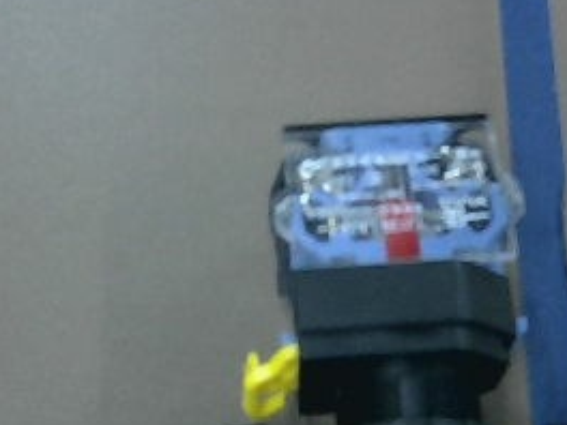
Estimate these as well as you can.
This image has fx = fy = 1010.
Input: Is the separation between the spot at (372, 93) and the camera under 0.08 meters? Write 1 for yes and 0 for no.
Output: 0
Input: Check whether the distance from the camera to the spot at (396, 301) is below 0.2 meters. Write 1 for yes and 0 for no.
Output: 1
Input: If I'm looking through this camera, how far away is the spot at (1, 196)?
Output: 0.187 meters.
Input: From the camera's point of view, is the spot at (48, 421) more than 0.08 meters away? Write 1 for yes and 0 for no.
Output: 1
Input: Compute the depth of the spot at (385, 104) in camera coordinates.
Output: 0.194 meters.
